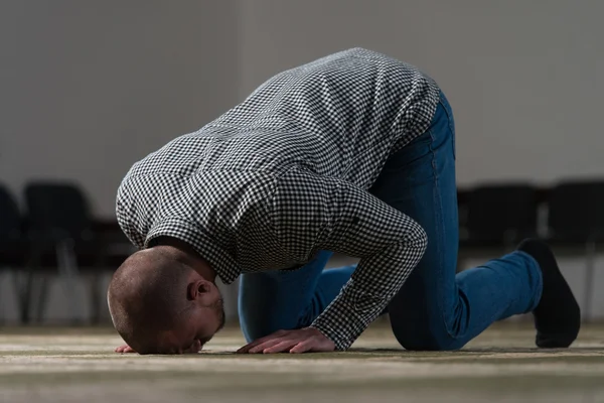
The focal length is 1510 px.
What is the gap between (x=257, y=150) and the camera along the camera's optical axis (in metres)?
2.72

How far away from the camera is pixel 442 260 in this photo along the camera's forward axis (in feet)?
10.7

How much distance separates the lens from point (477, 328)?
3.47 m

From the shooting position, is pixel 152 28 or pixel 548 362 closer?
pixel 548 362

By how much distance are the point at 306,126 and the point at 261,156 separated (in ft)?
1.01

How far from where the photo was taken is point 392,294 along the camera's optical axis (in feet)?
9.72

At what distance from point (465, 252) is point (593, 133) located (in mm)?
1442

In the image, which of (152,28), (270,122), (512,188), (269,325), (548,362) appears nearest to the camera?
(548,362)

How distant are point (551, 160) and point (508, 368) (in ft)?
27.7

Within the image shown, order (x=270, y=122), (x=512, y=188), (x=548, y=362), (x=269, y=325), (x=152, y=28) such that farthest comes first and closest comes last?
(x=152, y=28), (x=512, y=188), (x=269, y=325), (x=270, y=122), (x=548, y=362)

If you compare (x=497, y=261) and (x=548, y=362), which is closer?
(x=548, y=362)

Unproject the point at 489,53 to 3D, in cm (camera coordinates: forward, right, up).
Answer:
(1070, 133, 104)

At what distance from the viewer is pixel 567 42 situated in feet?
34.3

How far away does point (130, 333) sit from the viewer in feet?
8.96

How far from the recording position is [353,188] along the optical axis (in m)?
2.75

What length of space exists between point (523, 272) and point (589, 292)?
624 cm

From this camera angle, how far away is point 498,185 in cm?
949

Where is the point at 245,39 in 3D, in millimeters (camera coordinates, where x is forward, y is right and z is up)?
(11705, -440, 1251)

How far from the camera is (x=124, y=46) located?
11.4 metres

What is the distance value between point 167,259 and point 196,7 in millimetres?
9209

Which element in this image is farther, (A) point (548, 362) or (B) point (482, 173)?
(B) point (482, 173)

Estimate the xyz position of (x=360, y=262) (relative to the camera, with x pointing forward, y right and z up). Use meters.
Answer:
(2.94, 0.11, -0.12)

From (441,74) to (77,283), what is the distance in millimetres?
3004
